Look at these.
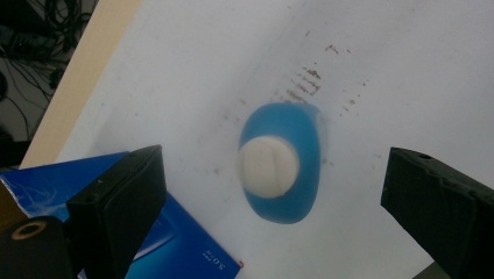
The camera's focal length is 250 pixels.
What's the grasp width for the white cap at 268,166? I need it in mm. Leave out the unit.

31

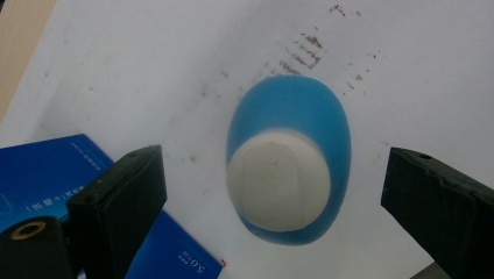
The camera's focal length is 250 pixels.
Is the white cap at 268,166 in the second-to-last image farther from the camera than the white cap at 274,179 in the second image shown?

yes

